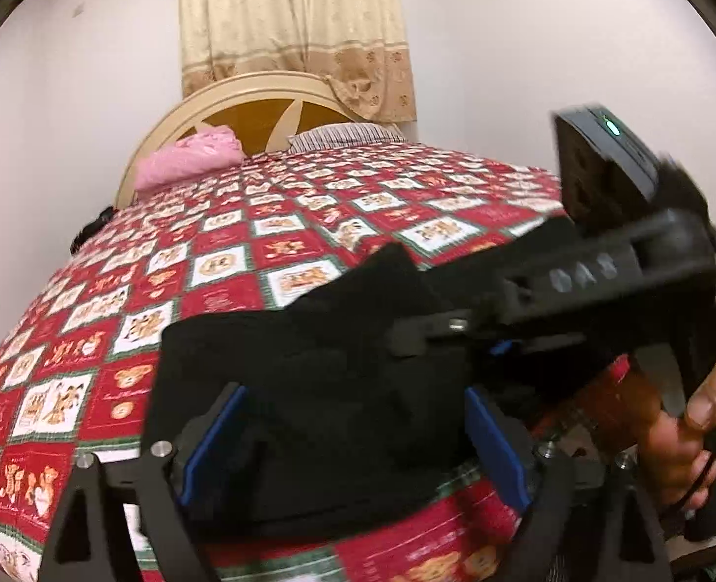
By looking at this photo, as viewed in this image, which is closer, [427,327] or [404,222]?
[427,327]

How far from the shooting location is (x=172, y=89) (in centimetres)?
126.9

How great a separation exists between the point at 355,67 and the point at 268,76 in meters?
0.57

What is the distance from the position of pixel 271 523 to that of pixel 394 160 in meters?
1.00

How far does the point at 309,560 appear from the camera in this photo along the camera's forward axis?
0.10 metres

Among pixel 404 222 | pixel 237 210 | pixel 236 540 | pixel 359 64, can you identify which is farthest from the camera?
pixel 359 64

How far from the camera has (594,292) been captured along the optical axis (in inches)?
2.31

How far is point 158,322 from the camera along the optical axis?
27.1cm

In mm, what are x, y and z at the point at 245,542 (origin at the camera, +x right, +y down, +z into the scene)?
(-55, 123, 101)

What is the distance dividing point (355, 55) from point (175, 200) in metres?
1.51

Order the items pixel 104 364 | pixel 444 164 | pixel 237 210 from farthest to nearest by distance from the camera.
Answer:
pixel 444 164 > pixel 237 210 > pixel 104 364

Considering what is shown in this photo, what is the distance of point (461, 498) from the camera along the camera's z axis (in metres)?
0.12

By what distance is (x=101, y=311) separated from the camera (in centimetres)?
30.5

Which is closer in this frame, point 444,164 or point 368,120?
point 444,164

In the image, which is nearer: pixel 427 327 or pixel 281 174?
pixel 427 327

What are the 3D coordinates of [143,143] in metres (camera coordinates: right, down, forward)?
(-1.295, -0.922, 1.323)

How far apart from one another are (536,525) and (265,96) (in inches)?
78.00

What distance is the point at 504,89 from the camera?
1.53m

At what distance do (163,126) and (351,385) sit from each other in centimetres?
196.0

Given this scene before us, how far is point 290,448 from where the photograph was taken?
130 millimetres

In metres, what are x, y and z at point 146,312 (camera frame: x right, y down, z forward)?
(-0.250, 0.022, 0.290)

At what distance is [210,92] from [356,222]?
1.67 meters

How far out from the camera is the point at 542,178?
666 mm
